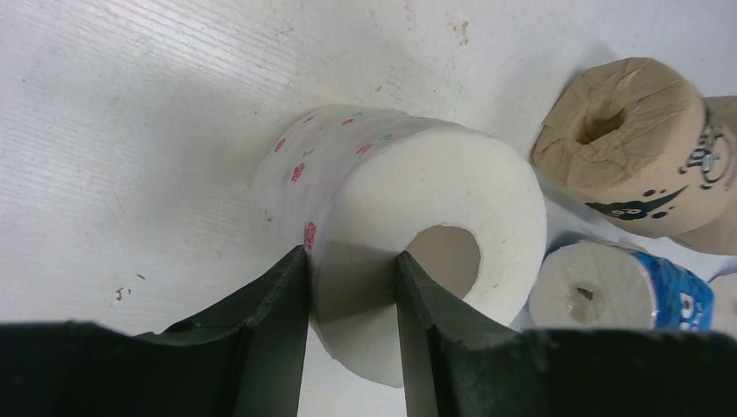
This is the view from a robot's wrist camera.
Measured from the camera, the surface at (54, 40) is 7.2 inches away.
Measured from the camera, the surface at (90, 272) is 8.7 inches away.
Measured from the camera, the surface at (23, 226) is 7.9 inches away.
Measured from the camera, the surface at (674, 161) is 9.5 inches away.
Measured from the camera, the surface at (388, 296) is 5.4 inches away.
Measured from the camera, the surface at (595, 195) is 10.6 inches away.
